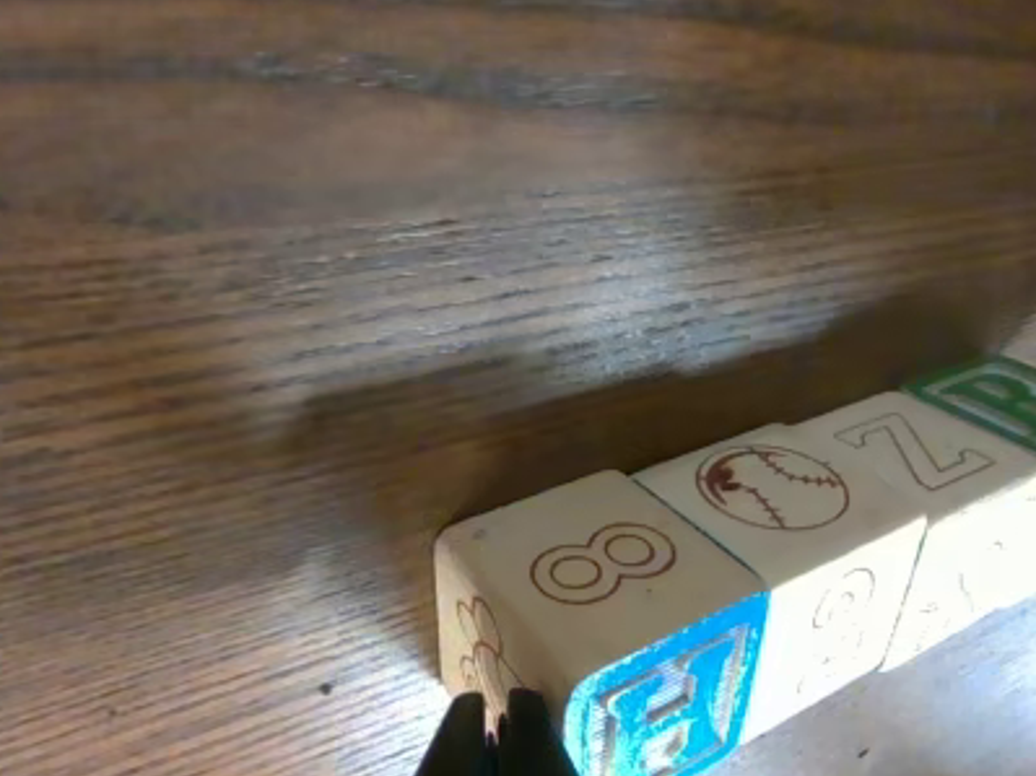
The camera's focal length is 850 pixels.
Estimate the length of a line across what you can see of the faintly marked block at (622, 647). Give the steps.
Actual size: about 4.5 cm
Endpoints: (463, 522), (738, 739)
Size in pixels = sqrt((738 - 463)^2 + (739 - 522)^2) = 350 px
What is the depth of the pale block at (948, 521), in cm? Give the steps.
Actual size: about 3.7 cm
Endpoints: (903, 396), (982, 614)
Size in pixels = sqrt((982 - 903)^2 + (614 - 396)^2) = 232 px
Distance = focal length * actual size / size in pixels = 850 * 3.7 / 232 = 13.6 cm
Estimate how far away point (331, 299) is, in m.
0.088
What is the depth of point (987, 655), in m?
0.240
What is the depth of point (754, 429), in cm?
13.5
